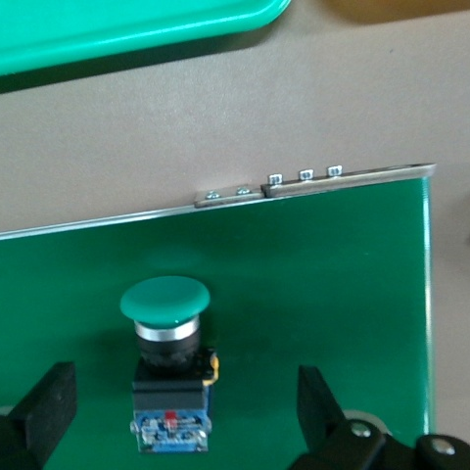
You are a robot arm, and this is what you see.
Q: Going by the picture, should the green button near (x=161, y=303) be shifted left or right to make it more off-centre?
A: Left
Q: To centre the green button near (x=161, y=303) in the shot, which way should the camera pan, left or right?
A: Left
Q: Would swinging the camera right bring the green tray near (x=315, y=278) closer to the middle of the image?
A: Yes
